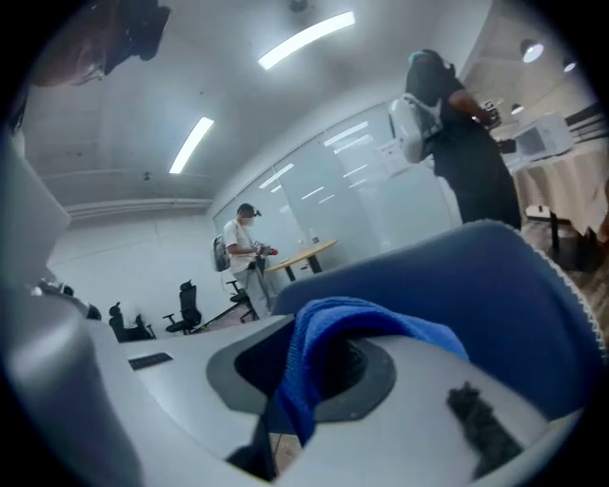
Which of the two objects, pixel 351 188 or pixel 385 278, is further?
pixel 351 188

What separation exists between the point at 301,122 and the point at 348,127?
85.9 cm

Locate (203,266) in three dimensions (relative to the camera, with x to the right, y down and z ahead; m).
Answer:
(-2.411, 0.523, 2.873)

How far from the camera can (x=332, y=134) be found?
75.24 inches

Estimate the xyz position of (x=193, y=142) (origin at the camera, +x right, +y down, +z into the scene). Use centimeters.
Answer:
(-166.4, -149.5, 150.1)

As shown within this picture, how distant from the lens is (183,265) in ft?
8.184

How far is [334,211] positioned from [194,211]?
346.3cm

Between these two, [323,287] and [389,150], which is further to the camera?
[389,150]

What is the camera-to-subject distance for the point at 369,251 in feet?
6.665

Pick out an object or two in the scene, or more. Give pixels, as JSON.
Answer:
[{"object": "cloth", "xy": [319, 353]}]

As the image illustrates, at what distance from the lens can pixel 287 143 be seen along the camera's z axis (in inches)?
87.30

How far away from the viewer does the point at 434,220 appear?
5.288ft

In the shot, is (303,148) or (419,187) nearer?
(419,187)

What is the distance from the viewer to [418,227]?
1718 mm

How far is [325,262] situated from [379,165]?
1.676m

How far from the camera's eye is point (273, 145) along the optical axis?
7.611 feet

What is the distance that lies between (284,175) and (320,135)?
0.898 meters

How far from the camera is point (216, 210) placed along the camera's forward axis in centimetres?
317.0
